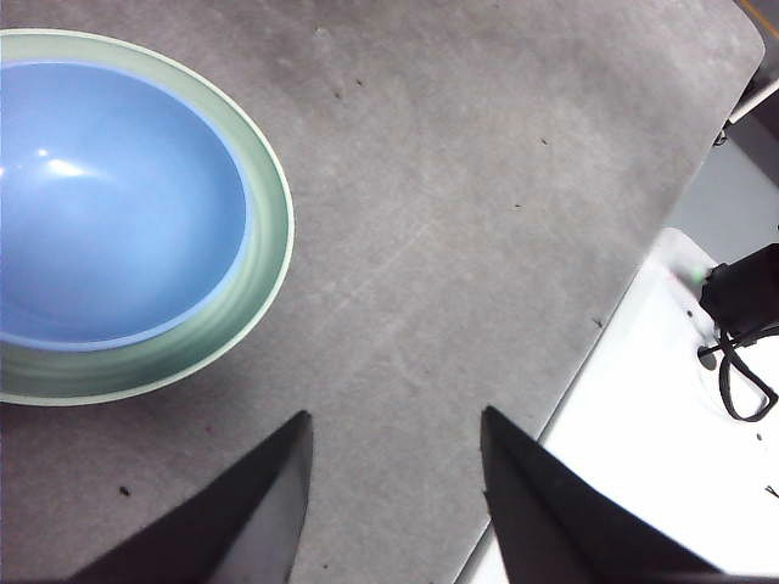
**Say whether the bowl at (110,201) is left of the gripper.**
Yes

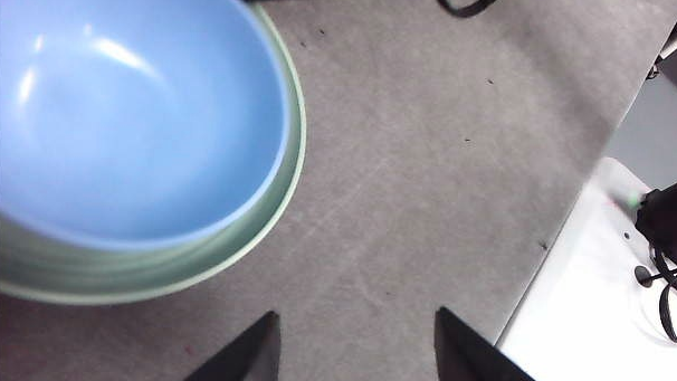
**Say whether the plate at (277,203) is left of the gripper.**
Yes

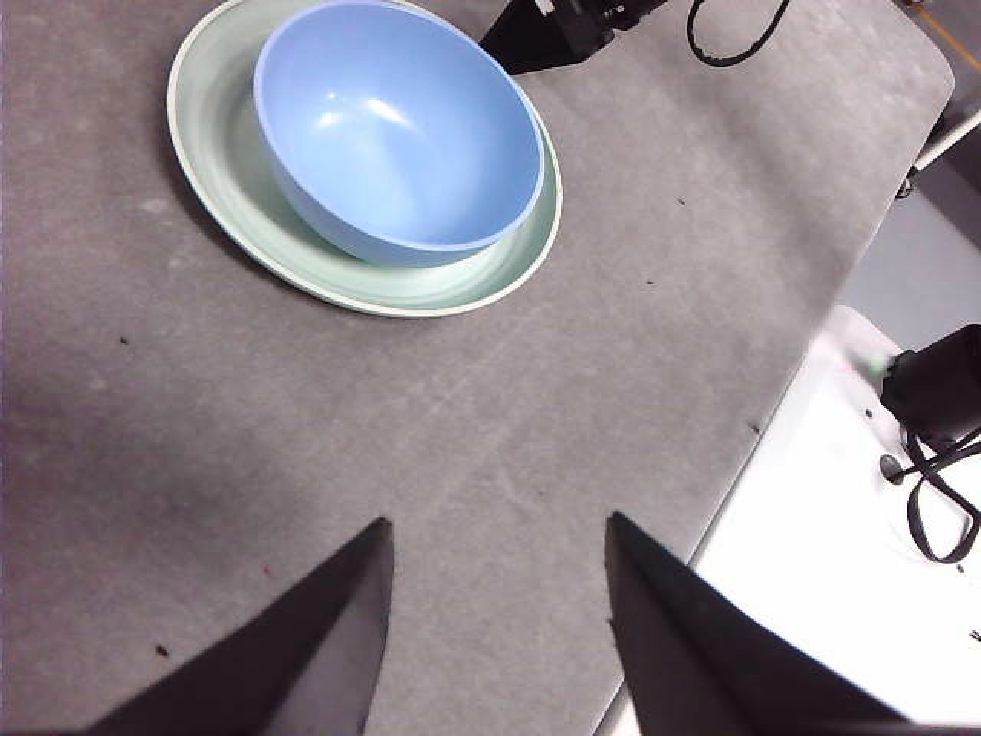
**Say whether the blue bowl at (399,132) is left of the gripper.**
Yes

